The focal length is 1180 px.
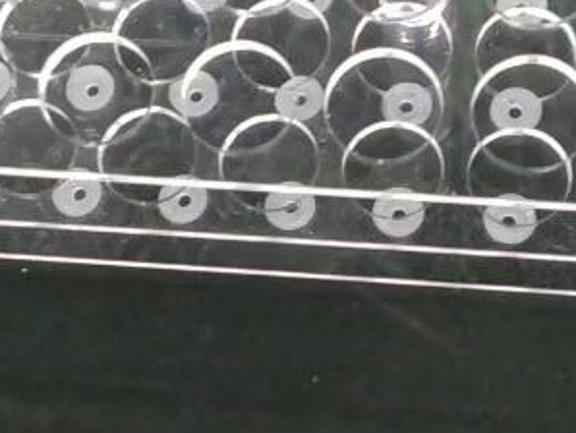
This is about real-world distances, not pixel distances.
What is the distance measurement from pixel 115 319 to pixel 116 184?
3.0 cm

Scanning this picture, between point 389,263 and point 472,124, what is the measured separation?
36 millimetres

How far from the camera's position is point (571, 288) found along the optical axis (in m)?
0.250

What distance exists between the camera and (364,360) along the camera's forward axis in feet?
0.828

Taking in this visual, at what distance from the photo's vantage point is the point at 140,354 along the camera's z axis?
258 mm

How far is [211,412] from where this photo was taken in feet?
0.830

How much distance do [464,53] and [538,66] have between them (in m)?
0.017

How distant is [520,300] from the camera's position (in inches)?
9.92

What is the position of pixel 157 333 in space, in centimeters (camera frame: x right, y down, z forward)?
(-2.9, 2.6, 25.9)

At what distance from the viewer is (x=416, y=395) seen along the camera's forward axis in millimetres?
249

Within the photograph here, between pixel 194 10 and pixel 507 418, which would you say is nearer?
pixel 507 418

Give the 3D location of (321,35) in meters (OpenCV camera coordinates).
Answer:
(0.008, -0.041, 0.270)

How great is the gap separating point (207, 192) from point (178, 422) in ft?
0.168

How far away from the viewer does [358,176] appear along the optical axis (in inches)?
10.26

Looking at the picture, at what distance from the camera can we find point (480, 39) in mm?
266

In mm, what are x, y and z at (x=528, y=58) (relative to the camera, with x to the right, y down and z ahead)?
(54, -35, 263)

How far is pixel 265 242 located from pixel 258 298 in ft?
0.041

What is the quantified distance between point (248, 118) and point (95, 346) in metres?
0.061

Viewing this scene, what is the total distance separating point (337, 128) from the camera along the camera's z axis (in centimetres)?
26.4
